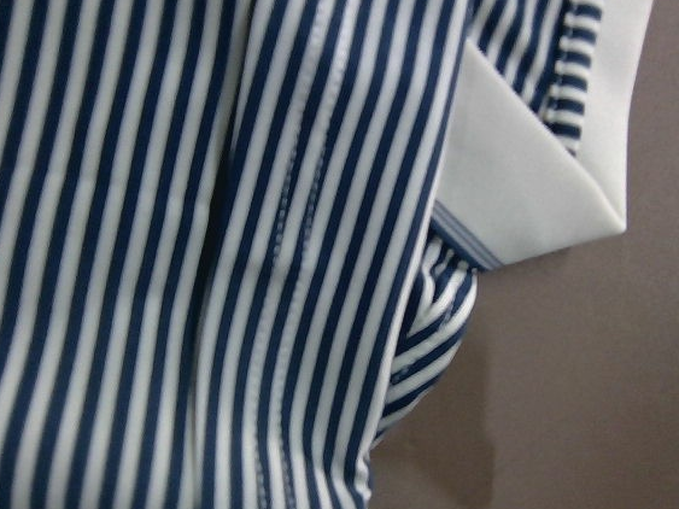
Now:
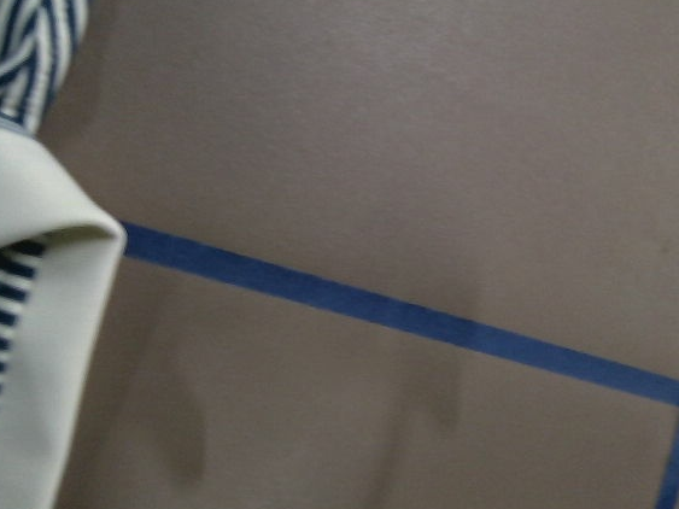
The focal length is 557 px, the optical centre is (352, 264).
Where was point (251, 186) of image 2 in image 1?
out of view
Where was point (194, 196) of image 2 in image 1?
out of view
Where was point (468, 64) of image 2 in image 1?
out of view
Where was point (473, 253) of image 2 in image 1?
out of view
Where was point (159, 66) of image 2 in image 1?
out of view
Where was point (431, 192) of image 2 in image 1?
out of view
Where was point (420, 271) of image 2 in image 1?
out of view
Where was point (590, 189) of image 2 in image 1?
out of view
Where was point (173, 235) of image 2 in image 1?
out of view
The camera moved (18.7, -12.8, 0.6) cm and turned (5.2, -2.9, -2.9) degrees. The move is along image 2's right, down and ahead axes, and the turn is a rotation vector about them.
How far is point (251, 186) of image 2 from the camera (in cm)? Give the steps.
Same point in image 1: out of view, so can't triangulate
Estimated depth ~ 17.7 cm
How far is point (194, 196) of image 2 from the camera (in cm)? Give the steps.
Same point in image 1: out of view, so can't triangulate
Estimated depth ~ 17.2 cm
